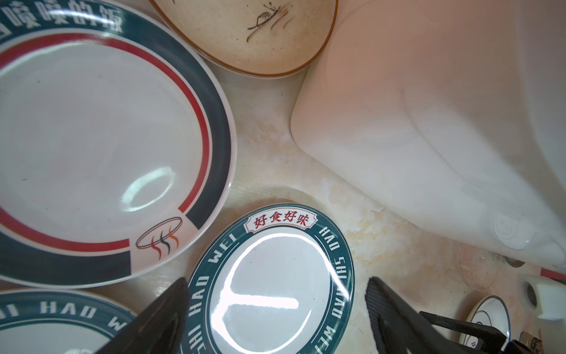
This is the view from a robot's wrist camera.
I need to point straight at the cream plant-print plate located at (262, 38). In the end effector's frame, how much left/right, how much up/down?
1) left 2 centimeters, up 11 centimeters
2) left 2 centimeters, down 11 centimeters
1) left 2 centimeters, up 11 centimeters

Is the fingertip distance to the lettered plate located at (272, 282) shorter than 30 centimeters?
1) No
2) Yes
2) Yes

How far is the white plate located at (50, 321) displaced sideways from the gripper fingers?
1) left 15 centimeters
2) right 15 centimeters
1) left 15 centimeters

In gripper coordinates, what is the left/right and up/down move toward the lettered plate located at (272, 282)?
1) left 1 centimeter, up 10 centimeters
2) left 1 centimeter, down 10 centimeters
2) left 1 centimeter, down 10 centimeters

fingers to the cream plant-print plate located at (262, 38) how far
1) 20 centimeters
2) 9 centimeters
1) 20 centimeters

